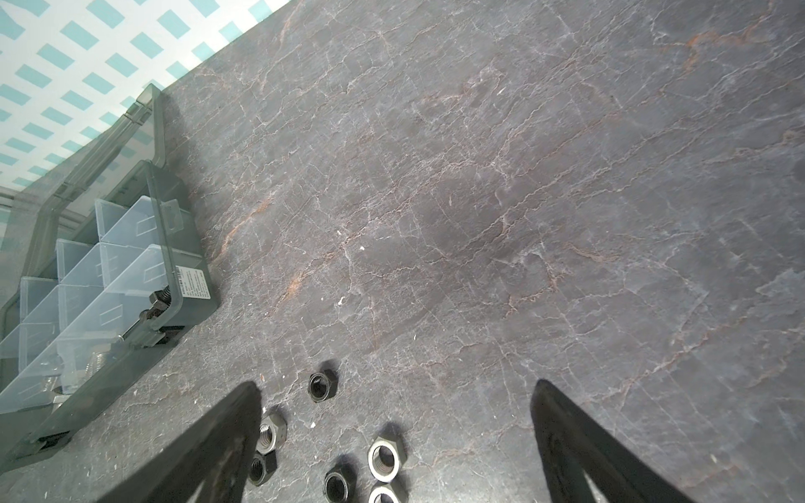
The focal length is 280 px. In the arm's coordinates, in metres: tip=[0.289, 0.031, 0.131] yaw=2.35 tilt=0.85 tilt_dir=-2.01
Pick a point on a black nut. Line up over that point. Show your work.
Black nut: pixel (323, 383)
Spot straight below the gripper: (455, 368)
Gap right in the image ≈ -0.108 m
Gap up in the image ≈ -0.013 m
Image right, in the arm's axes = (cos(yaw), sin(yaw)) = (cos(2.35), sin(2.35)) = (-0.703, 0.711)
Image up, in the arm's axes = (-sin(yaw), cos(yaw)) = (-0.711, -0.703)
Move = gap right * image right + gap up * image up = -0.108 * (-0.703, 0.711) + (-0.013) * (-0.711, -0.703) = (0.085, -0.068) m
Goal = tip + move = (0.289, 0.031) + (0.085, -0.068) = (0.374, -0.037) m
Distance to move = sqrt(0.085^2 + (-0.068)^2) = 0.109 m
Already lined up (within 0.02 m)? 0.109 >= 0.02, so no
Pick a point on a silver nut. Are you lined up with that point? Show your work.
Silver nut: pixel (387, 453)
Spot straight below the gripper: (455, 368)
Gap right in the image ≈ -0.053 m
Gap up in the image ≈ -0.055 m
Image right, in the arm's axes = (cos(yaw), sin(yaw)) = (cos(2.35), sin(2.35)) = (-0.703, 0.711)
Image up, in the arm's axes = (-sin(yaw), cos(yaw)) = (-0.711, -0.703)
Move = gap right * image right + gap up * image up = -0.053 * (-0.703, 0.711) + (-0.055) * (-0.711, -0.703) = (0.076, 0.001) m
Goal = tip + move = (0.289, 0.031) + (0.076, 0.001) = (0.365, 0.032) m
Distance to move = sqrt(0.076^2 + 0.001^2) = 0.076 m
Lined up (within 0.02 m)? 0.076 >= 0.02, so no
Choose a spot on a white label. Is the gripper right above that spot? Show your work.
White label: pixel (194, 289)
Spot straight below the gripper: (455, 368)
Gap right in the image ≈ -0.246 m
Gap up in the image ≈ 0.064 m
Image right, in the arm's axes = (cos(yaw), sin(yaw)) = (cos(2.35), sin(2.35)) = (-0.703, 0.711)
Image up, in the arm's axes = (-sin(yaw), cos(yaw)) = (-0.711, -0.703)
Move = gap right * image right + gap up * image up = -0.246 * (-0.703, 0.711) + 0.064 * (-0.711, -0.703) = (0.127, -0.220) m
Goal = tip + move = (0.289, 0.031) + (0.127, -0.220) = (0.416, -0.189) m
Distance to move = sqrt(0.127^2 + (-0.220)^2) = 0.254 m
Lined up (within 0.02 m)? 0.254 >= 0.02, so no
